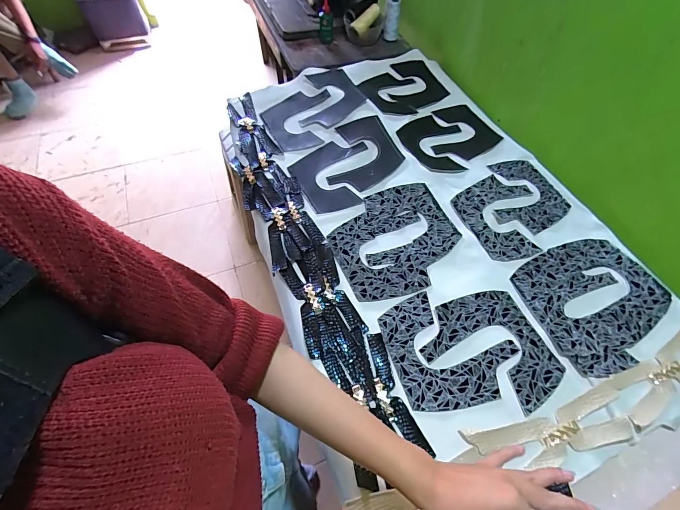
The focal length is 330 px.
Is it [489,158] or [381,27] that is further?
[381,27]

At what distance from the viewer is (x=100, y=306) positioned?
20.6 centimetres

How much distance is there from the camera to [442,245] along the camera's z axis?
0.61 m

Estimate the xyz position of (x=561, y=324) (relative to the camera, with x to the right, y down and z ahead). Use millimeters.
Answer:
(359, 112, 527)

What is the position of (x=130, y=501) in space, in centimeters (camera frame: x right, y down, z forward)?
(-9.9, 11.7, 16.4)

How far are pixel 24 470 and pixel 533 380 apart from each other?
55.0cm

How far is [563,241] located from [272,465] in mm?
608

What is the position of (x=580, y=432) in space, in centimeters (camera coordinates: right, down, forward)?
(33.4, 24.5, 45.5)

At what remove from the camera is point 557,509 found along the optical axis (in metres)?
0.30

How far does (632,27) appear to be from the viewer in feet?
1.74

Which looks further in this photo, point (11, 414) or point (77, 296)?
point (77, 296)

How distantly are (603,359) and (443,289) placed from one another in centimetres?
26.0

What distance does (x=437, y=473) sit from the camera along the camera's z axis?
1.041 feet

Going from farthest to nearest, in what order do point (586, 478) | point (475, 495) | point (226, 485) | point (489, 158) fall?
1. point (489, 158)
2. point (586, 478)
3. point (475, 495)
4. point (226, 485)

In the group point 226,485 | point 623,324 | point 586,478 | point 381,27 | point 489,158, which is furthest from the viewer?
point 381,27

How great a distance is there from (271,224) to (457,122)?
529 mm

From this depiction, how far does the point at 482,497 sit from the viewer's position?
0.30 metres

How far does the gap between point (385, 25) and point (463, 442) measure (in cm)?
106.2

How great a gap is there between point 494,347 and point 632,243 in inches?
16.30

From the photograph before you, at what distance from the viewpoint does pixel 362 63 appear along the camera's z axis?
0.92 metres

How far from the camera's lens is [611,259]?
59.0 cm

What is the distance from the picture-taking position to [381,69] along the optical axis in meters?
0.91
